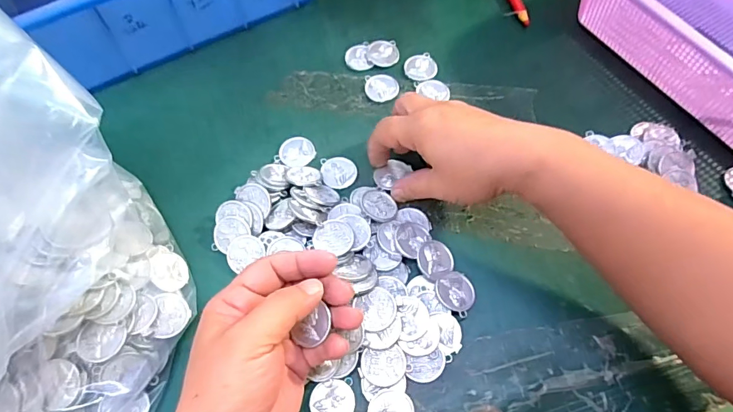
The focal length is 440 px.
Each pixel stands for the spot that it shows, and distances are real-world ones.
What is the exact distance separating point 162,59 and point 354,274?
282 mm

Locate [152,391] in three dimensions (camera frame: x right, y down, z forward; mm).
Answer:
(-141, 122, 276)

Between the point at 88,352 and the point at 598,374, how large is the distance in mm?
326

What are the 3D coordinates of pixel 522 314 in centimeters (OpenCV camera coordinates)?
(11.0, 7.7, 30.6)

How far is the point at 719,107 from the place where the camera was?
349 mm

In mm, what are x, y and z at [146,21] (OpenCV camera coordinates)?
(-188, -156, 382)

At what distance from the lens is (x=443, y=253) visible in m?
0.321

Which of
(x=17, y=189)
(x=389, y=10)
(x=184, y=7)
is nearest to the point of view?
(x=17, y=189)

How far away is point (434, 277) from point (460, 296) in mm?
22

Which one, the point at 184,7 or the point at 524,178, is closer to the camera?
the point at 524,178

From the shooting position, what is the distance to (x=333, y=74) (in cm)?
41.0

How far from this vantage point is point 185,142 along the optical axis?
0.370 meters

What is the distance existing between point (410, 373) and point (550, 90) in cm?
27.3

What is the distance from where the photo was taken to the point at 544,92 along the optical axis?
39.4 cm

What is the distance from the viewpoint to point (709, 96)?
0.351 metres

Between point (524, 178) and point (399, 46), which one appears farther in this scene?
point (399, 46)

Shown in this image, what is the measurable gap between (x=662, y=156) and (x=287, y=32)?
345 millimetres

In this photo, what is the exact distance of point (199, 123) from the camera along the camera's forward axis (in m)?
0.382

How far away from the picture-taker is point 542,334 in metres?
0.299

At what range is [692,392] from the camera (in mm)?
278

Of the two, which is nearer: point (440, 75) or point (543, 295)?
point (543, 295)

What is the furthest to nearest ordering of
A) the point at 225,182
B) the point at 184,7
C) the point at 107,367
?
the point at 184,7 → the point at 225,182 → the point at 107,367

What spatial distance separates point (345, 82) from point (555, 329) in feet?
0.885
